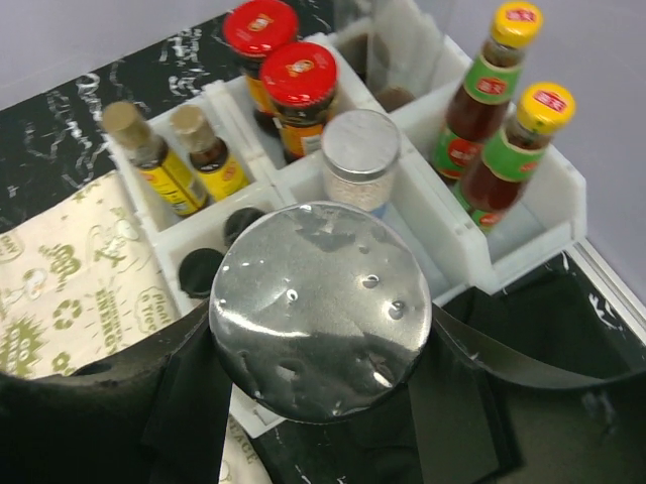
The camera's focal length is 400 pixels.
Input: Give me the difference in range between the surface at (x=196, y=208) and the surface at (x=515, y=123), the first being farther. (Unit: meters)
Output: about 0.164 meters
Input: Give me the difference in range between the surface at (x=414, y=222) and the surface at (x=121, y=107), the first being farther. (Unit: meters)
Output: about 0.096 meters
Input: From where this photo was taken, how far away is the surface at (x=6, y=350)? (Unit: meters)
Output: about 0.372 meters
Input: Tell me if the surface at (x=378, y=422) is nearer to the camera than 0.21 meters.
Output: no
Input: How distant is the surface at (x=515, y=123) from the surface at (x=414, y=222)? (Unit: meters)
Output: about 0.160 meters
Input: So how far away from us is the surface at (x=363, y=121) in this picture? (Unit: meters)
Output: about 0.292 meters
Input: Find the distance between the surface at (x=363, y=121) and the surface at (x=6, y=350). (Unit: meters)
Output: about 0.392 meters
